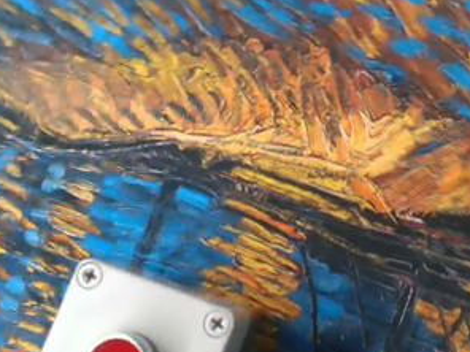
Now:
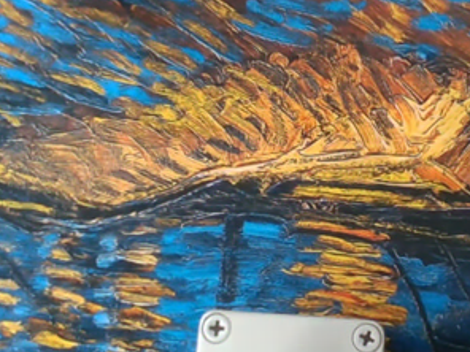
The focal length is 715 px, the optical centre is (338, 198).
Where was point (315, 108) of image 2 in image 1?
[274, 99]
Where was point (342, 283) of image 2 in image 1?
[249, 266]
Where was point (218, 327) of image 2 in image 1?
[91, 275]
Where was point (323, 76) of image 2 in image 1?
[290, 71]
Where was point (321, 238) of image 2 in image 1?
[243, 220]
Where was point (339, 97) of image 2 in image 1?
[299, 95]
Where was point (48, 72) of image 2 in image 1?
[48, 4]
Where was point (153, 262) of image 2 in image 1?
[89, 199]
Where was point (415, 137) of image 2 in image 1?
[358, 151]
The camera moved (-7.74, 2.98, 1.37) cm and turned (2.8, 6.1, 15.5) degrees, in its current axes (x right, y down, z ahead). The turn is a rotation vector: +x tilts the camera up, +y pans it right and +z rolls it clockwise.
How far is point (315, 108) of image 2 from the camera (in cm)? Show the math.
Match in image 1: (274, 99)
Lens distortion: small
Corrected for the turn = (274, 99) rotated by (-2.8, -6.1, -15.5) degrees = (178, 164)
Parallax in x = 178 - 315 = -137 px
Pixels from centre = 178 - 338 = -160 px
Depth = (focal length * move right - pixels from centre * move ahead) / parallax = (715 * (-7.74) - (-160) * 1.37) / (-137) = (-5534.1 - (-219.2)) / (-137) = -5314.9 / (-137) = 38.8 cm
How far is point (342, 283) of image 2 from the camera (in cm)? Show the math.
Match in image 1: (249, 266)
Lens distortion: small
Corrected for the turn = (249, 266) rotated by (-2.8, -6.1, -15.5) degrees = (197, 335)
Parallax in x = 197 - 342 = -145 px
Pixels from centre = 197 - 338 = -141 px
Depth = (focal length * move right - pixels from centre * move ahead) / parallax = (715 * (-7.74) - (-141) * 1.37) / (-145) = (-5534.1 - (-193.17)) / (-145) = -5340.93 / (-145) = 36.8 cm
